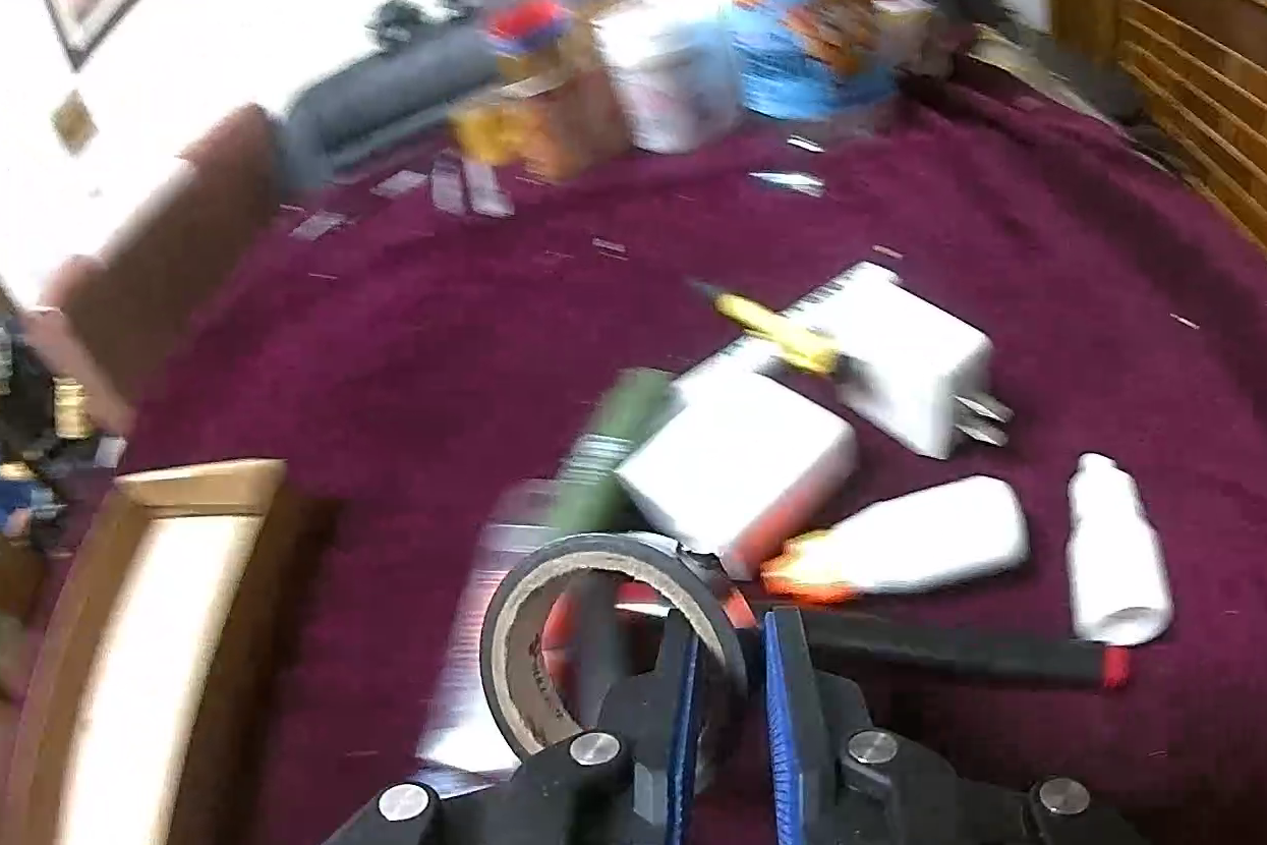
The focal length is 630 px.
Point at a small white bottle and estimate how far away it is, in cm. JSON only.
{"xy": [1117, 550], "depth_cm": 15.1}
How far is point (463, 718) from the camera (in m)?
0.186
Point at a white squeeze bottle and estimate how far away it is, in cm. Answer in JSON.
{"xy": [922, 536], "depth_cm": 17.2}
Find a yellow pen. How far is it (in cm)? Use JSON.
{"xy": [776, 320], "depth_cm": 24.0}
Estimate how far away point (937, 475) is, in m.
0.206
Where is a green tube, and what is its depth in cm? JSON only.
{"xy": [607, 439], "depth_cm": 21.4}
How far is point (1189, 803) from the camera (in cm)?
12.0
